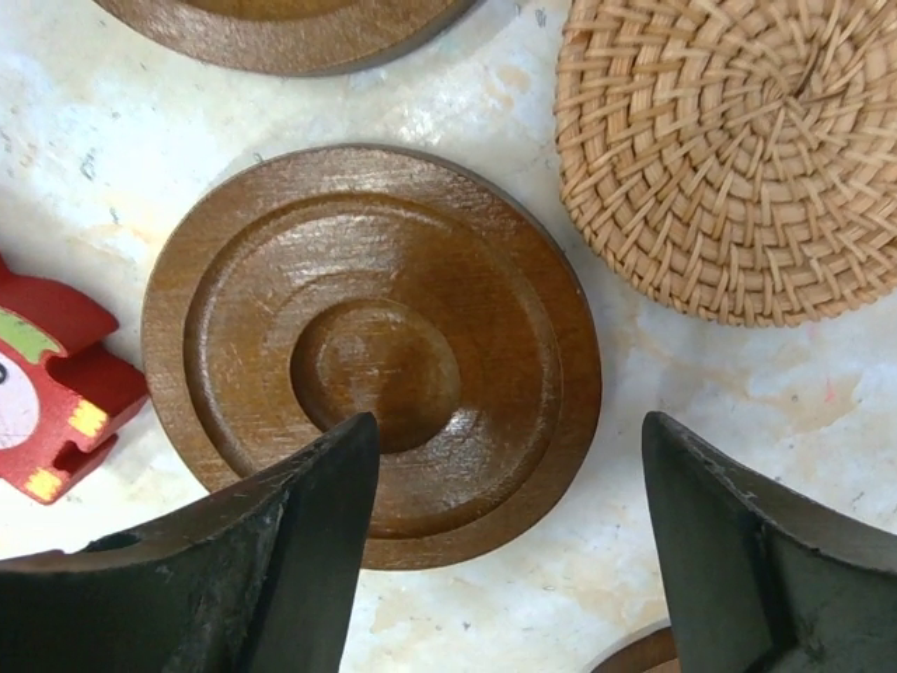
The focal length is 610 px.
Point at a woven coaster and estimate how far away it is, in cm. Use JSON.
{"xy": [791, 132], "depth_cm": 12.3}
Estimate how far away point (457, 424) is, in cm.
14.9
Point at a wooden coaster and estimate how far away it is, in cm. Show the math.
Location: (362, 288)
Endpoints: (166, 245), (585, 453)
Span in the image = √((585 - 166)² + (453 - 245)²) = 468 px
True span ≈ 10.6 cm
Depth = focal length × true span / span in the image = 610 × 10.6 / 468 = 13.8 cm
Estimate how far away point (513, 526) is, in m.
0.156
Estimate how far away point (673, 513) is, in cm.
12.0
